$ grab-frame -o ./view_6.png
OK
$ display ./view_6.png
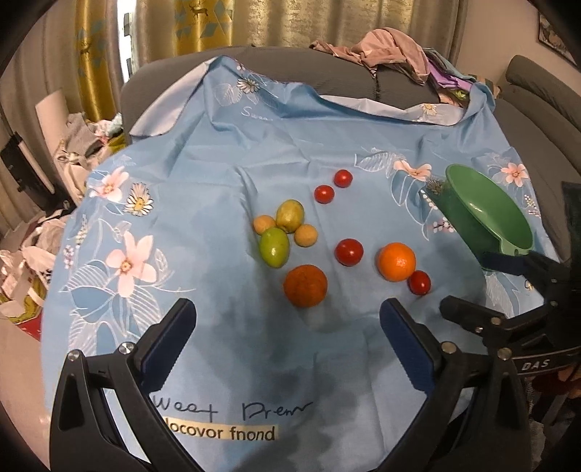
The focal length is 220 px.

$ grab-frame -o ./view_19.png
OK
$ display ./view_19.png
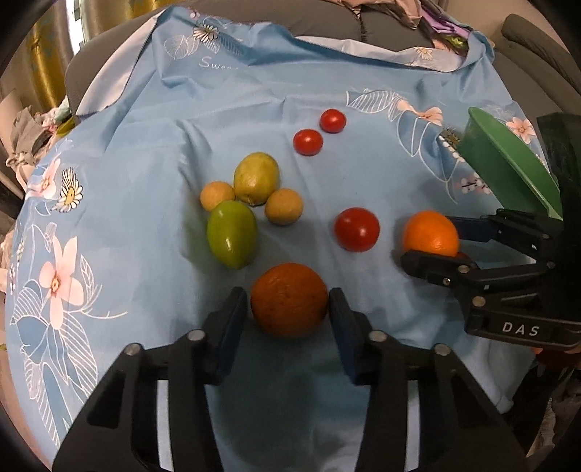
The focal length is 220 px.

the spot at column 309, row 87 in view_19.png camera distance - 28 cm
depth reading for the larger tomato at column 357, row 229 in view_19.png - 14 cm
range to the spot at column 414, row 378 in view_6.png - 7 cm
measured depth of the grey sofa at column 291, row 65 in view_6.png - 47 cm
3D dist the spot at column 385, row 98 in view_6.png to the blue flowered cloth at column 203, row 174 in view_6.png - 60 cm
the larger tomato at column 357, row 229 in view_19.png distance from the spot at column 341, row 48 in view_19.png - 51 cm
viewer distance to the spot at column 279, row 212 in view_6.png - 26 cm
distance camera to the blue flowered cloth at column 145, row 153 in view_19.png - 16 cm
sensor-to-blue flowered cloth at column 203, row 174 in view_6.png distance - 30 cm
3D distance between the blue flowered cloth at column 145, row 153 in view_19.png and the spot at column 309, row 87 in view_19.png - 25 cm
